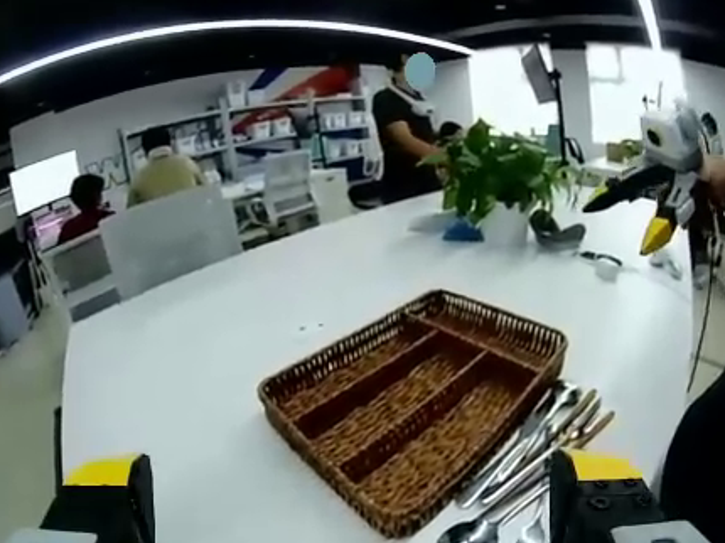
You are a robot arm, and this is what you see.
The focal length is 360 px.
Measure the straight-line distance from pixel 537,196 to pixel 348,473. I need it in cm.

75.0 cm.

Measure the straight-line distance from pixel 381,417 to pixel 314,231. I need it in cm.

91.2 cm.

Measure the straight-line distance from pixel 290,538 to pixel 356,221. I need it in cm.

112.8 cm.

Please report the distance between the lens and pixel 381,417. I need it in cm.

39.9 cm.

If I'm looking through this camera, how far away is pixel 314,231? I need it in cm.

123.4 cm.

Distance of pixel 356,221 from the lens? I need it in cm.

129.8 cm.

